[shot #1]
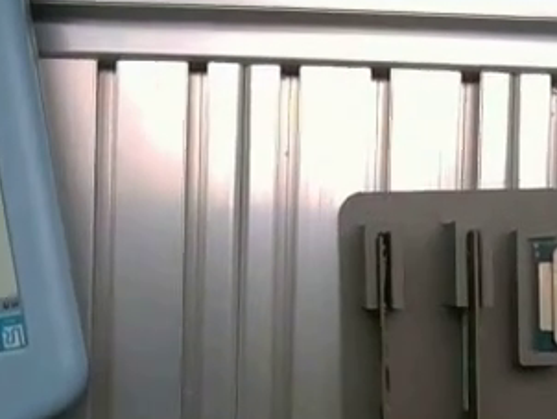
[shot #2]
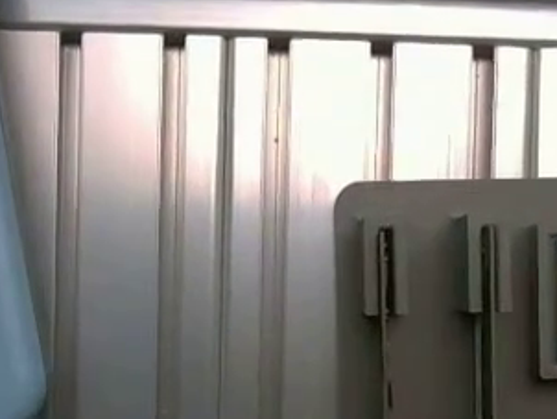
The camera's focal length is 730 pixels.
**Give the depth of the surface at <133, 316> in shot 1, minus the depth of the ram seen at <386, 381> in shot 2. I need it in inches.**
2.2 inches

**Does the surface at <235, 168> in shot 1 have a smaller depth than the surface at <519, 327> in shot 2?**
no

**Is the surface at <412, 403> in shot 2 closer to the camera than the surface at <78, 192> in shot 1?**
yes

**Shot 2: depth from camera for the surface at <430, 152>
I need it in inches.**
11.1 inches

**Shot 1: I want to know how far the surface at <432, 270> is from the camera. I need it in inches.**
12.2 inches

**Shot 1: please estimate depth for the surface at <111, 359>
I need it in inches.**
12.5 inches

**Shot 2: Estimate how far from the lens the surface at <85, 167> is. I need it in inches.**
11.4 inches

